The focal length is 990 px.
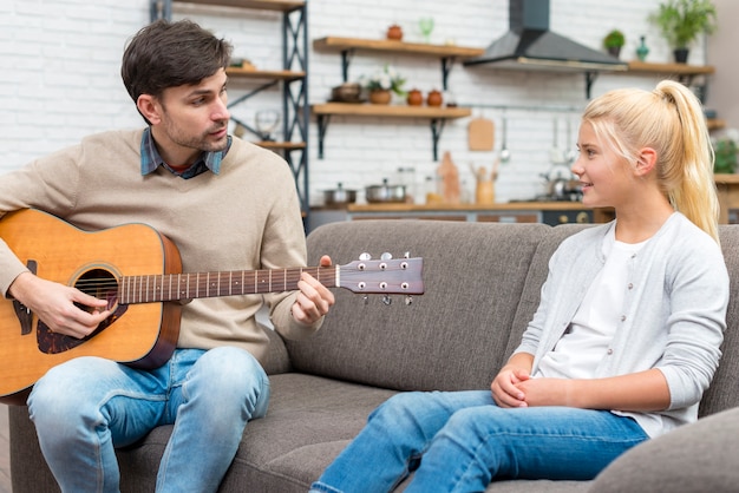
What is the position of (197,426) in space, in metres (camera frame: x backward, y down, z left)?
(-1.96, 0.36, 0.34)

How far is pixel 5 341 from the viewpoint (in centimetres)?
230

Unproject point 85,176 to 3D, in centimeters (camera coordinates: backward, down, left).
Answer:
(-236, -17, 68)

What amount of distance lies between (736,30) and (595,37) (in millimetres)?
1121

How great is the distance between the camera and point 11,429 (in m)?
2.63

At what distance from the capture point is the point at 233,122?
6266 mm

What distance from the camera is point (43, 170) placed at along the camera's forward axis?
236cm

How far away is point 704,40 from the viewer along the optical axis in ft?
26.0

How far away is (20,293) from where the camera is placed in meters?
2.26

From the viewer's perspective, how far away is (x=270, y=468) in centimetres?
191

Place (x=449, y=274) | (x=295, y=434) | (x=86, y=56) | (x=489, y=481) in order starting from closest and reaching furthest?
(x=489, y=481), (x=295, y=434), (x=449, y=274), (x=86, y=56)

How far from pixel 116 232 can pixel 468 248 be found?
84cm

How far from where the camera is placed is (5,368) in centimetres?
227

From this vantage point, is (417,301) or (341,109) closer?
(417,301)

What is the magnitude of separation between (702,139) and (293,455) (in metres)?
0.98

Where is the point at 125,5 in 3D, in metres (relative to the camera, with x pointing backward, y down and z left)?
(-5.93, -1.45, 1.46)

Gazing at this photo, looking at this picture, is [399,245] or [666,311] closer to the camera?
[666,311]

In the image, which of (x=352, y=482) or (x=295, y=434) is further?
(x=295, y=434)

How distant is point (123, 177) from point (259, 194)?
0.33 m

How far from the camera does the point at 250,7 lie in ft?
20.3

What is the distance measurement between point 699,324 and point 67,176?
1.49 m

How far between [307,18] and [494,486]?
521cm

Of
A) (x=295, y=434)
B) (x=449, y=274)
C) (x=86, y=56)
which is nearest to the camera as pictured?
(x=295, y=434)
